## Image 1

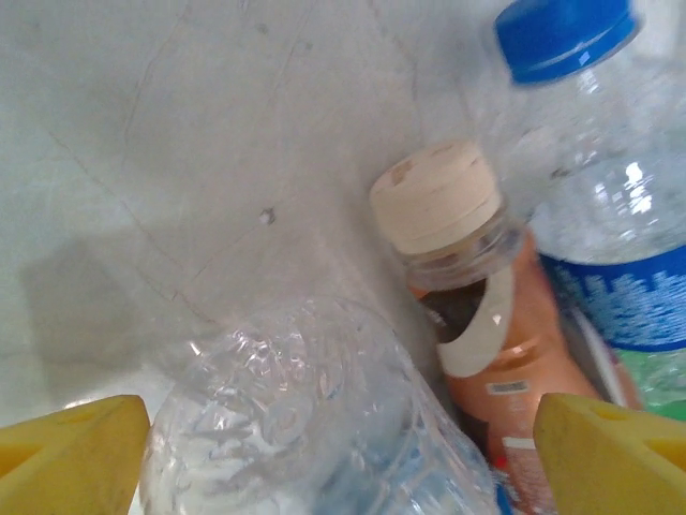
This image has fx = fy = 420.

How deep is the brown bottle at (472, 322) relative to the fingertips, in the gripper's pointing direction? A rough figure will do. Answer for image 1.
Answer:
24 mm.
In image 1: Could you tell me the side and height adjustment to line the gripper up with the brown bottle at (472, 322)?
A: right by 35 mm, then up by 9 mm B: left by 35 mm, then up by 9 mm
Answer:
A
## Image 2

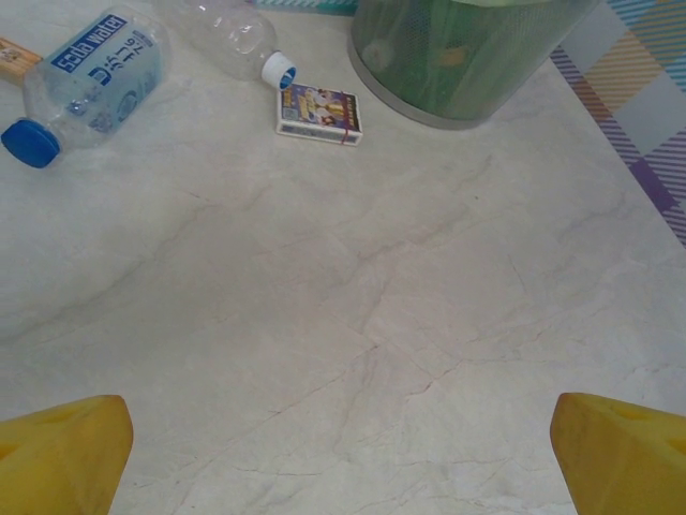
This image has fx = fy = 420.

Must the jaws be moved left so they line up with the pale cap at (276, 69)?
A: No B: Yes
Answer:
B
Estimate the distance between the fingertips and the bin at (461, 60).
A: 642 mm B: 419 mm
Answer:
B
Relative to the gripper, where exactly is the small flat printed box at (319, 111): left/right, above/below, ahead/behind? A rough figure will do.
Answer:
Left by 18 mm, then up by 19 mm, then forward by 381 mm.
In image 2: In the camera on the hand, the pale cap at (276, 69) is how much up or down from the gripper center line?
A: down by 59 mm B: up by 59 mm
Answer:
B
